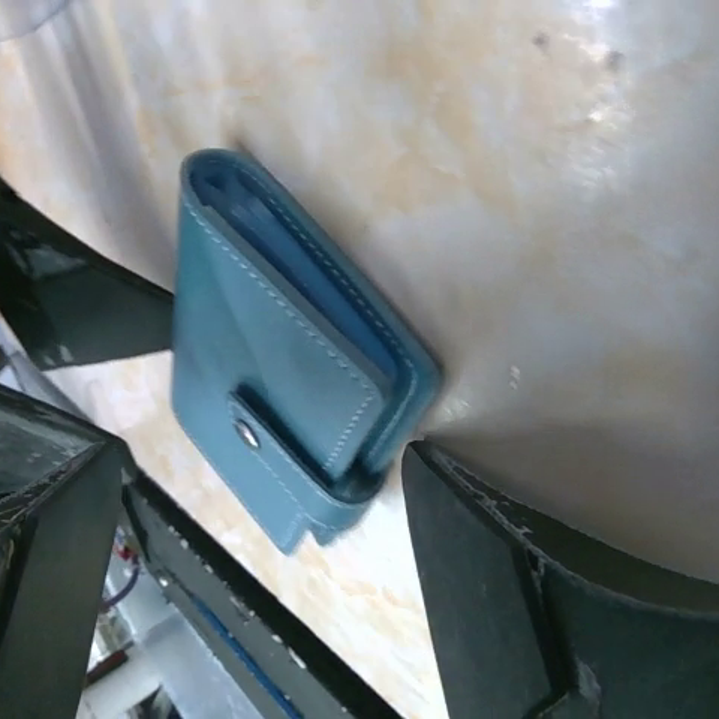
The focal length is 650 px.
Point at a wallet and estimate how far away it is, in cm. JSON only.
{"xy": [304, 366], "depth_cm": 13.9}
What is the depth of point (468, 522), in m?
0.101
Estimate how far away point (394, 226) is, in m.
0.124
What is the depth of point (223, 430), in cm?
19.2
